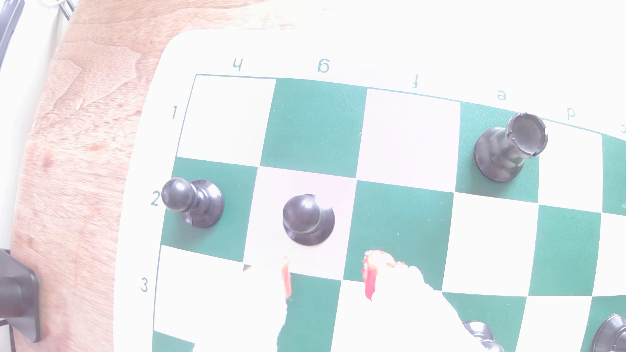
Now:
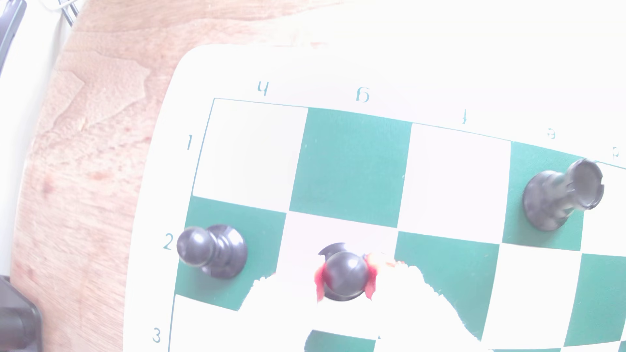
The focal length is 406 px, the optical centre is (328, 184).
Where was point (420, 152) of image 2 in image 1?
[375, 112]
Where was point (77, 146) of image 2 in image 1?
[75, 123]
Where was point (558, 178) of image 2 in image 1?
[502, 131]
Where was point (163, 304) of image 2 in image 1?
[151, 255]
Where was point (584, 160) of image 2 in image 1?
[525, 113]
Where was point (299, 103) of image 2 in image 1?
[269, 75]
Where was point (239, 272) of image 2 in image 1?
[217, 221]
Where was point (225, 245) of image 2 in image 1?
[204, 196]
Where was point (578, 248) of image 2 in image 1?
[535, 200]
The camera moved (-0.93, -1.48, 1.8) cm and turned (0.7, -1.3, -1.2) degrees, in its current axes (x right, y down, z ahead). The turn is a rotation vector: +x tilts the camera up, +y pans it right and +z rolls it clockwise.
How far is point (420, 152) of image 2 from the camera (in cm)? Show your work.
Match in image 1: (375, 112)
Lens distortion: small
With the camera's turn undone = (375, 112) rotated by (-0.7, 1.3, 1.2) degrees = (386, 118)
Disparity in x = 386 - 420 = -34 px
Pixels from centre = 386 - 328 = 58 px
Depth = (focal length · move right - pixels from centre · move ahead) / disparity = (406 · (-0.93) - 58 · 1.8) / (-34) = (-377.58 - 104.4) / (-34) = -481.98 / (-34) = 14.2 cm
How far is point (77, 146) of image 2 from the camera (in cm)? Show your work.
Match in image 1: (75, 123)
Lens distortion: too large to triangulate
Estimated depth ≈ 15.2 cm
